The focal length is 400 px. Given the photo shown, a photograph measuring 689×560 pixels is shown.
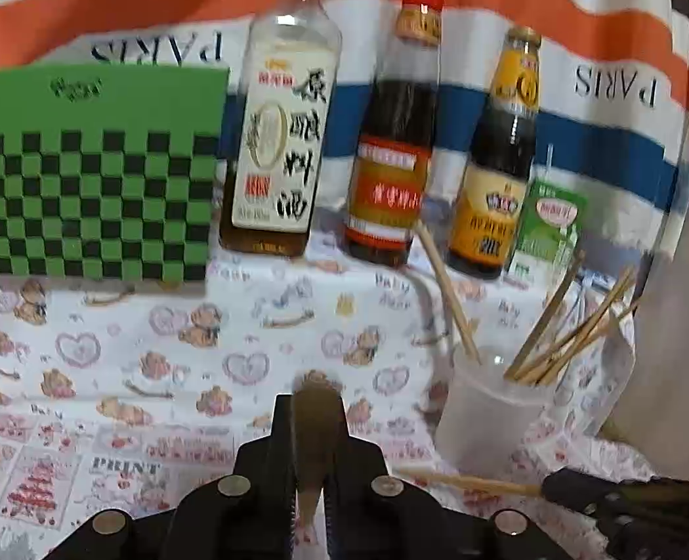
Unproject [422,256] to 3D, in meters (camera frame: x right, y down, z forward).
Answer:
(0.078, -0.024, 0.397)

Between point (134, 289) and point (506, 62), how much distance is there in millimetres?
362

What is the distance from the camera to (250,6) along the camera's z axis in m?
0.30

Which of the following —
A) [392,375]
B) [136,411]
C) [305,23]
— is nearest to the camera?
[305,23]

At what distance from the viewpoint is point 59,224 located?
194 mm

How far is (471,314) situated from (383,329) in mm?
86

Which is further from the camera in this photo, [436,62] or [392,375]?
[392,375]

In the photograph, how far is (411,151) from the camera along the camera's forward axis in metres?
0.30

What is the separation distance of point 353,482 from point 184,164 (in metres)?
0.19

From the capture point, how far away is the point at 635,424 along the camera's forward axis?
414mm

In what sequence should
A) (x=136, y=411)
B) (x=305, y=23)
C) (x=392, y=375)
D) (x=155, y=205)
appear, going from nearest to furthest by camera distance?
1. (x=155, y=205)
2. (x=305, y=23)
3. (x=136, y=411)
4. (x=392, y=375)

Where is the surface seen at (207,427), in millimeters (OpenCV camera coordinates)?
(-115, 124, 311)

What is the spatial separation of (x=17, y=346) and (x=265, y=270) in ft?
0.67

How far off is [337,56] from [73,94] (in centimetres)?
18.1

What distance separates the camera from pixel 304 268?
299 millimetres

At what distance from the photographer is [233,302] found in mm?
277

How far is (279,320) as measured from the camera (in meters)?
0.29

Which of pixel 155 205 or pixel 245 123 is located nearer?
pixel 155 205

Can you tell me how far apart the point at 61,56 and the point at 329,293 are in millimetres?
302

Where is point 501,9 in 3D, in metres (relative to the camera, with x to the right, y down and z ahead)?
(0.150, -0.249, 0.291)

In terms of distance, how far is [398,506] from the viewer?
7.2cm

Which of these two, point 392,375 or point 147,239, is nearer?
point 147,239

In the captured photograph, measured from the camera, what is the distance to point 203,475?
26.2cm
